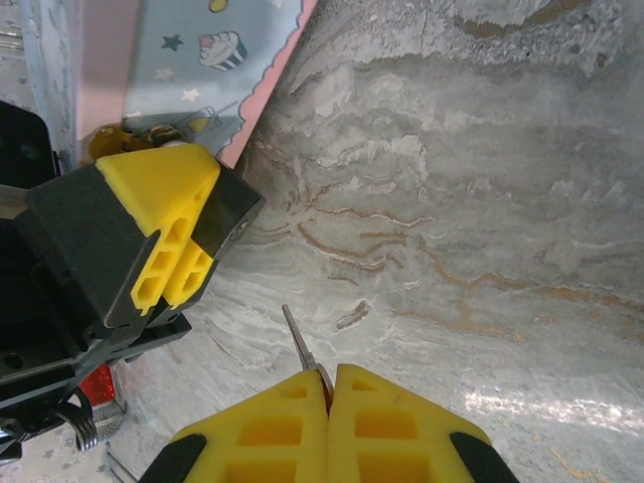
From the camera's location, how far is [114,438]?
606mm

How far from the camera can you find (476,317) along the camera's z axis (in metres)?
0.125

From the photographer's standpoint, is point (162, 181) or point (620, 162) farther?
point (162, 181)

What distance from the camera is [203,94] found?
151 mm

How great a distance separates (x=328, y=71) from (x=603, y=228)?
0.365ft

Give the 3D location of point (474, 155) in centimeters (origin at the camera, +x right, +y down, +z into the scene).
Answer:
(4.5, -2.6, 11.8)

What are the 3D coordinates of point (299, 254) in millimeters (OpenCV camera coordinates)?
(-11, 6, 188)

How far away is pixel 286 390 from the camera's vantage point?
0.262ft

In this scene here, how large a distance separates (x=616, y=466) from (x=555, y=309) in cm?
4.2

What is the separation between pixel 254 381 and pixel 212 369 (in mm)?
59

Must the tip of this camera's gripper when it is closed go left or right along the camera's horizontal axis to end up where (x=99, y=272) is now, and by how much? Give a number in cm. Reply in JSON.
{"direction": "left", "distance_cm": 7.6}

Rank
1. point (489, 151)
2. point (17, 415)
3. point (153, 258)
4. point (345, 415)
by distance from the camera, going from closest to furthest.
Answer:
point (345, 415) → point (489, 151) → point (153, 258) → point (17, 415)

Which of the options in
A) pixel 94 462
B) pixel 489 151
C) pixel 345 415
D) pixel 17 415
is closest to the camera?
pixel 345 415

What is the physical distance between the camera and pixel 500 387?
0.122 meters

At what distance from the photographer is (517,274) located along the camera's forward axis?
11.3cm

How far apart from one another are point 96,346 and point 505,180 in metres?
0.144

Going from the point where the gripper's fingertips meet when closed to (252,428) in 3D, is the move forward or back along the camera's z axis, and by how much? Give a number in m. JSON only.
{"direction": "back", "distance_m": 0.023}

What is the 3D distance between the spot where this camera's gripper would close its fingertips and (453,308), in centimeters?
5.8

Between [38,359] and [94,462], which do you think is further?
[94,462]

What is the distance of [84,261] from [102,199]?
22 mm

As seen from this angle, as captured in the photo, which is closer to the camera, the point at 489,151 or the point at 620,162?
the point at 620,162

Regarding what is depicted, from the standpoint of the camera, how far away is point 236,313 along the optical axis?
245 mm

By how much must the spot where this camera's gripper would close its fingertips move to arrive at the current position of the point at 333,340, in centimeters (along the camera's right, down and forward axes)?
(0.4, 1.0, 8.6)

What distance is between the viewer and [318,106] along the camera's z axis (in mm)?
164

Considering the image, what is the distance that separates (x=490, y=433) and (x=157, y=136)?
0.528 feet

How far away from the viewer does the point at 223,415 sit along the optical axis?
70 mm

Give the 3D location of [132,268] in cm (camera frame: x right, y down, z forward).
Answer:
(-6.3, 0.9, 12.9)
